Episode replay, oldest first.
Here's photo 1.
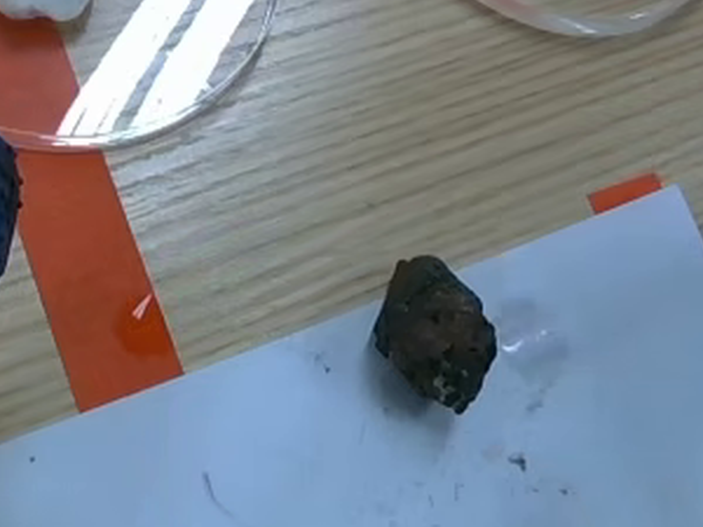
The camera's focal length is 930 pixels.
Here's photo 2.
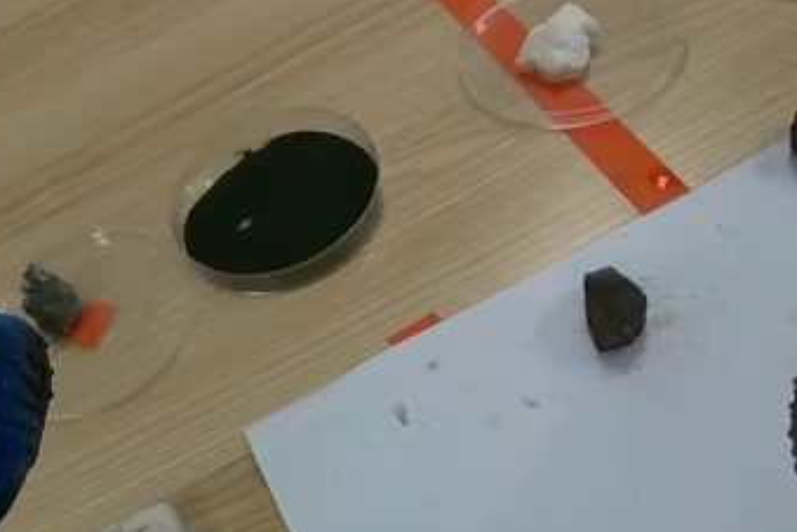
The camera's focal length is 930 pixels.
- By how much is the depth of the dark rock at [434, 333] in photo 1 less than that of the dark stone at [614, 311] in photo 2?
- 13.2 cm
